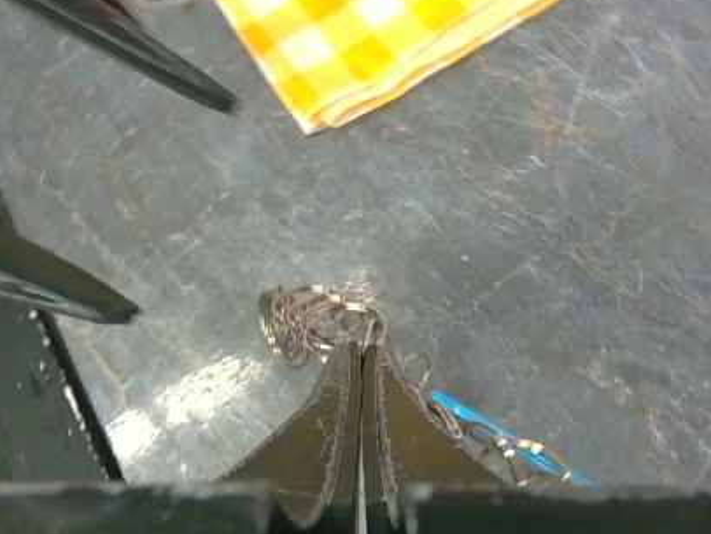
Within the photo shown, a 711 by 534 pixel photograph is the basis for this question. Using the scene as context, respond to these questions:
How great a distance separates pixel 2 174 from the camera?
1.406 ft

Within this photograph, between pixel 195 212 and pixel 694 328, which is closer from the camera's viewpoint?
pixel 694 328

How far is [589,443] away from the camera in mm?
337

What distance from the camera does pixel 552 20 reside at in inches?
15.76

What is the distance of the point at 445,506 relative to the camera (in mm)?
34

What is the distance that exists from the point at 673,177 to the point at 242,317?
24.7 cm

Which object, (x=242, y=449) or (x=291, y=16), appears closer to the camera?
(x=242, y=449)

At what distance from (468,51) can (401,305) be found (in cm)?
15.5

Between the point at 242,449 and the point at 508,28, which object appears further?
the point at 508,28

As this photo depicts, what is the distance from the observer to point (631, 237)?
36.0 cm

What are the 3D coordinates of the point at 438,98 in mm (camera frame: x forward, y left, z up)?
(398, -49, 98)

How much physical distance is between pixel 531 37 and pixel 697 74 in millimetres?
95

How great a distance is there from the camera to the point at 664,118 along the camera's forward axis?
375 mm

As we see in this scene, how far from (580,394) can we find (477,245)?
0.309 feet

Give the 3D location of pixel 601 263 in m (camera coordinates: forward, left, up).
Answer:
(0.359, -0.130, 0.002)

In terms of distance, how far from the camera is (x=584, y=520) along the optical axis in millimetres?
33

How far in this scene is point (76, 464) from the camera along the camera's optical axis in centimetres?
37.2

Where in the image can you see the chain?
[310, 317]
